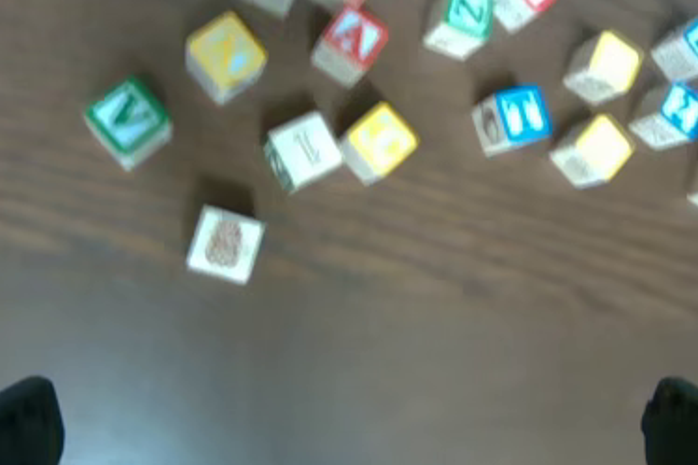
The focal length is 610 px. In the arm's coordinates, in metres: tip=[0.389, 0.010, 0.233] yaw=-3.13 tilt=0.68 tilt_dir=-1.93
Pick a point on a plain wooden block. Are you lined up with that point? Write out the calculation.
Plain wooden block: at (224, 247)
Spot straight below the gripper: (218, 335)
Offset right in the image ≈ -0.001 m
Offset up in the image ≈ 0.044 m
Image right, in the arm's axes = (cos(yaw), sin(yaw)) = (cos(-3.13), sin(-3.13)) = (-1.000, -0.012)
Image up, in the arm's axes = (-sin(yaw), cos(yaw)) = (0.012, -1.000)
Move = offset right × image right + offset up × image up = -0.001 × (-1.000, -0.012) + 0.044 × (0.012, -1.000) = (0.002, -0.044) m
New position = tip + move = (0.389, 0.010) + (0.002, -0.044) = (0.391, -0.034) m
Distance to move = √(0.002² + (-0.044)²) = 0.044 m
Lined up (within 0.02 m)? 0.044 ≥ 0.02, so no
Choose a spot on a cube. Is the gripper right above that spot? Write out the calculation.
Cube: at (594, 150)
Spot straight below the gripper: (218, 335)
Offset right in the image ≈ 0.216 m
Offset up in the image ≈ 0.111 m
Image right, in the arm's axes = (cos(yaw), sin(yaw)) = (cos(-3.13), sin(-3.13)) = (-1.000, -0.012)
Image up, in the arm's axes = (-sin(yaw), cos(yaw)) = (0.012, -1.000)
Move = offset right × image right + offset up × image up = 0.216 × (-1.000, -0.012) + 0.111 × (0.012, -1.000) = (-0.215, -0.114) m
New position = tip + move = (0.389, 0.010) + (-0.215, -0.114) = (0.174, -0.104) m
Distance to move = √((-0.215)² + (-0.114)²) = 0.243 m
Lined up (within 0.02 m)? 0.243 ≥ 0.02, so no
